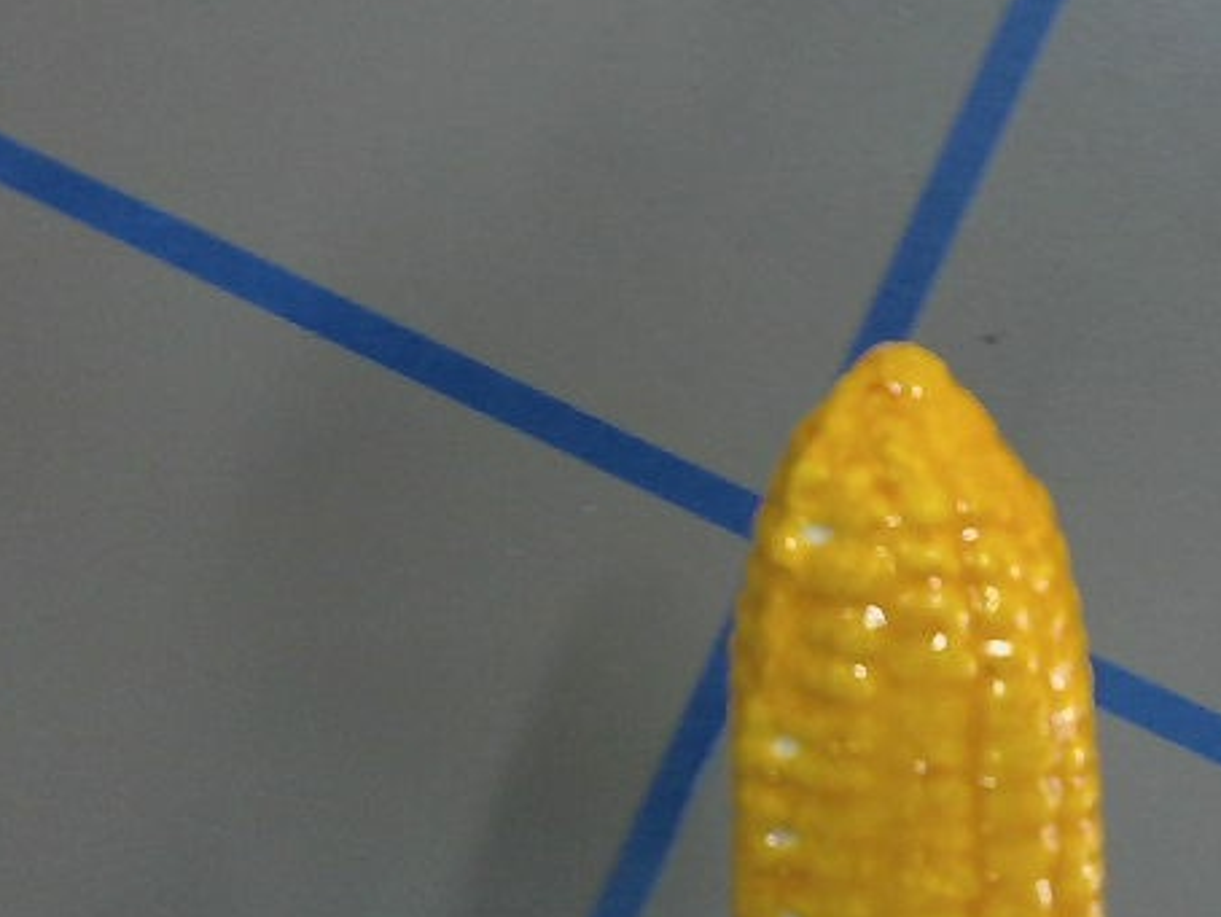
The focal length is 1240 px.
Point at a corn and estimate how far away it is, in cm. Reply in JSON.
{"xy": [913, 703], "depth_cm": 12.8}
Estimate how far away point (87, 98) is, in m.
0.268
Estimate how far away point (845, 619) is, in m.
0.131
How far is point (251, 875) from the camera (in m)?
0.276
